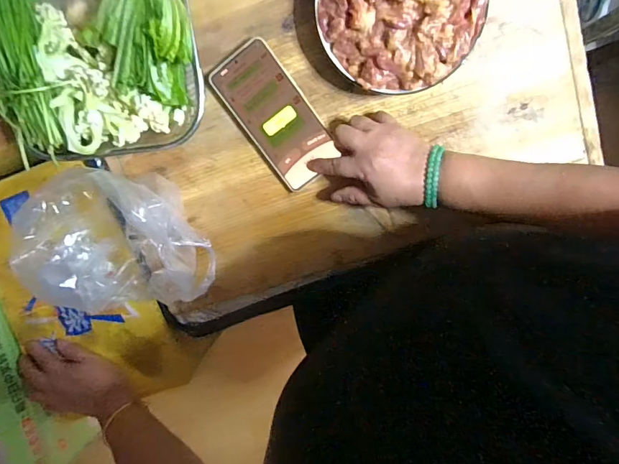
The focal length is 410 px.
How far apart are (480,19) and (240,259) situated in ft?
1.25

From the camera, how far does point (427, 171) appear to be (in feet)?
1.38

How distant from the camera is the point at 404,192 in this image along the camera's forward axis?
42.9 cm

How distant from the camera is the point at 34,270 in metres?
0.45

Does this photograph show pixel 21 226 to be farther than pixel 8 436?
No

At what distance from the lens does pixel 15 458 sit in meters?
0.55

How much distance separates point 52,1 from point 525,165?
1.737ft

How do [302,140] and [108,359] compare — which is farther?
[108,359]

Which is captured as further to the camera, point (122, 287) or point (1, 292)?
point (1, 292)

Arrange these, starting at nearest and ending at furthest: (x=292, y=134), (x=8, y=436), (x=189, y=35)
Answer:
(x=189, y=35), (x=292, y=134), (x=8, y=436)

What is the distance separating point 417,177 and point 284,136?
0.16 metres

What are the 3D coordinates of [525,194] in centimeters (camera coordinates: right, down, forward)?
(20.1, -3.5, 38.3)

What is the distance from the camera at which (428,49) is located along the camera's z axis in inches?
16.60

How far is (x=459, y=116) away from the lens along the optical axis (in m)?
0.47

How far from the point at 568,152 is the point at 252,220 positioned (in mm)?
382

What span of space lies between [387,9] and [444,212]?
0.737ft

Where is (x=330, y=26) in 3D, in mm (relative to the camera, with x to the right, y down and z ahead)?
(22, -212, 427)

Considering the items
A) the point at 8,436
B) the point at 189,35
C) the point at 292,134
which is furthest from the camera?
the point at 8,436

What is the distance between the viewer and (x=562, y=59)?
0.46 metres

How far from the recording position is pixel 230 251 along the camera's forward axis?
530 millimetres

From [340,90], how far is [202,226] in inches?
9.25

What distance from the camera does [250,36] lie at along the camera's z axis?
46.0cm

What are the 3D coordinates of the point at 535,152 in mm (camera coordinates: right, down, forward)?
(264, -93, 483)
